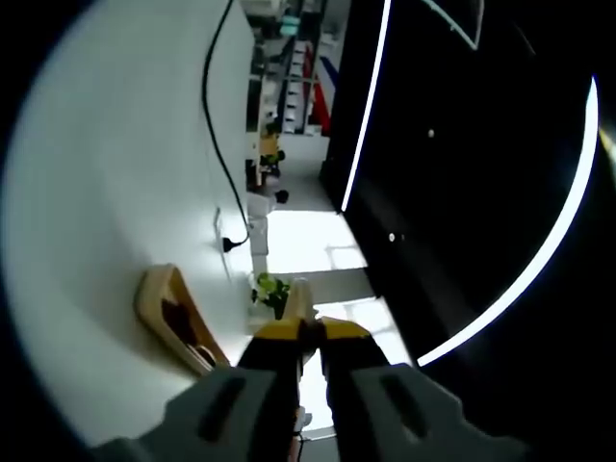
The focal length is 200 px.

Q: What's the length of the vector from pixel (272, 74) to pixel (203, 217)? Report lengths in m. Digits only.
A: 4.74
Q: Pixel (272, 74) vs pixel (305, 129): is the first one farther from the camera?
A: No.
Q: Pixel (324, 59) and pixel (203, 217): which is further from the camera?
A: pixel (324, 59)
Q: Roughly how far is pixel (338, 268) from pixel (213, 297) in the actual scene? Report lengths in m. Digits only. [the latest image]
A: 3.27
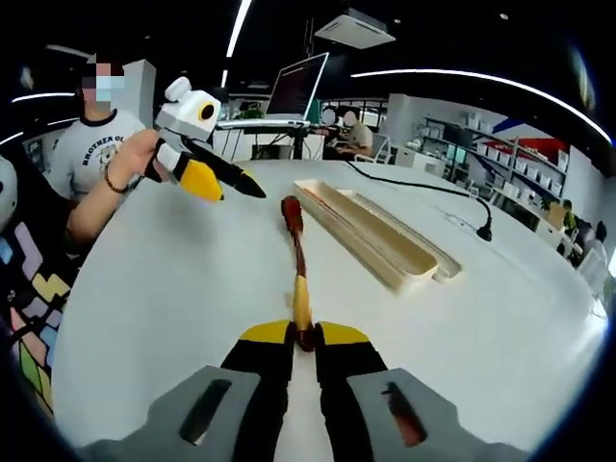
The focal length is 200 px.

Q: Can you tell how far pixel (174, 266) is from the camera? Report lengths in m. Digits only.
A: 0.15
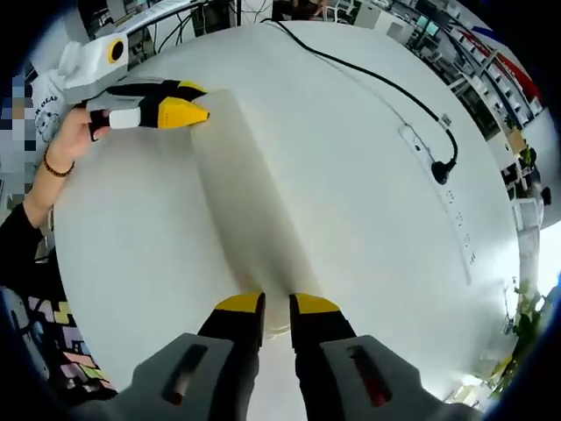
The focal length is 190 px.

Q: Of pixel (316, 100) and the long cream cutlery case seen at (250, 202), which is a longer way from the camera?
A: pixel (316, 100)
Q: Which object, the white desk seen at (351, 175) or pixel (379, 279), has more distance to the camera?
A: white desk seen at (351, 175)
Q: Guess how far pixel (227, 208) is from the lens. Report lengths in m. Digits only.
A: 0.13
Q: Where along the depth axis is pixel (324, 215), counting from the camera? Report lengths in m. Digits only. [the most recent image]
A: 0.17
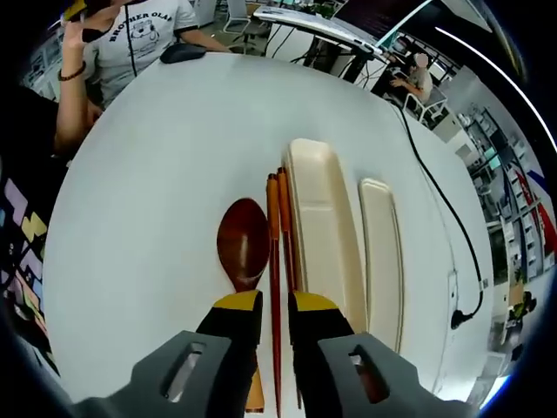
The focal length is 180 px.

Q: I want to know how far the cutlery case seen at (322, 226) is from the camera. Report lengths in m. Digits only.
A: 0.16
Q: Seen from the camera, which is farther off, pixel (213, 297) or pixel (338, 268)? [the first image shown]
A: pixel (338, 268)
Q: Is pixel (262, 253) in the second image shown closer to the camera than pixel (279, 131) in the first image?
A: Yes.
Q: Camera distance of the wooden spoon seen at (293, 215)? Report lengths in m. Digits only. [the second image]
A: 0.22
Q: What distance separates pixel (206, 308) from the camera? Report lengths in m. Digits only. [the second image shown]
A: 0.12
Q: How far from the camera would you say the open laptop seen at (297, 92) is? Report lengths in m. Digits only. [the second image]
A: 0.54
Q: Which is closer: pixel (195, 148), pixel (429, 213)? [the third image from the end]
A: pixel (195, 148)
